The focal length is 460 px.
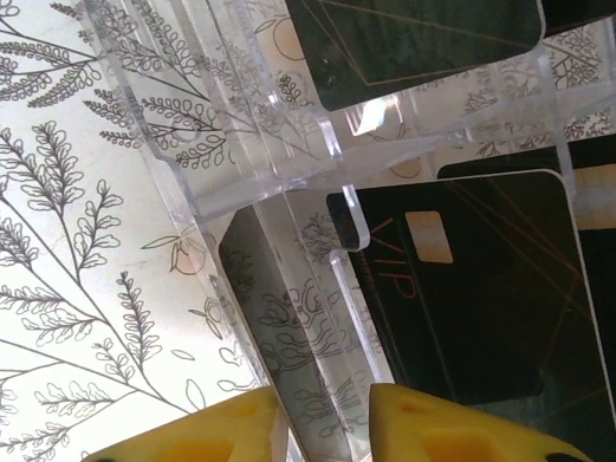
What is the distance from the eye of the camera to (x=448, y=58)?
74 millimetres

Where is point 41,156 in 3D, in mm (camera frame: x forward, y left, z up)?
(111, 63, 18)

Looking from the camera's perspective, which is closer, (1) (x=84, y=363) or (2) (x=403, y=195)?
(2) (x=403, y=195)

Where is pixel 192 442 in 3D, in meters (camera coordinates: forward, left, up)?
(0.072, 0.018, -0.033)

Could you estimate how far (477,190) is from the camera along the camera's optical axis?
7.8 cm

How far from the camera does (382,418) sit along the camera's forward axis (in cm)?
7.6

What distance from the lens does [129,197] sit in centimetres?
11.8

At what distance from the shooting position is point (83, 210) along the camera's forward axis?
4.56 inches

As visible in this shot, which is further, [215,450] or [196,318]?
[196,318]

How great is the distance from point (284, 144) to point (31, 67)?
62 millimetres

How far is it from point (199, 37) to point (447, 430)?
10.5cm

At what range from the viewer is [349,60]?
0.294ft

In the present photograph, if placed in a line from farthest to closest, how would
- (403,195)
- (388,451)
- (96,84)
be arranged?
1. (96,84)
2. (403,195)
3. (388,451)

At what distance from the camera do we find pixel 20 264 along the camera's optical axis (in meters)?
0.11

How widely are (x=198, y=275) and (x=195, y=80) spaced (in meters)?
0.05

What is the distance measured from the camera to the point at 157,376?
12.8 centimetres

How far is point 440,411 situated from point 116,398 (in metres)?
0.09

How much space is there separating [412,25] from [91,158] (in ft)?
0.27

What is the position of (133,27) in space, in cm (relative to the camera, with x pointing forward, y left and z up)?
(11.2, 4.2, 4.9)

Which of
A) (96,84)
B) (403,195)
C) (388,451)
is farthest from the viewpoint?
(96,84)

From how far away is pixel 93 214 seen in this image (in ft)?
0.38

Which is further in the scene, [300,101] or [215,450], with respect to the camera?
[300,101]
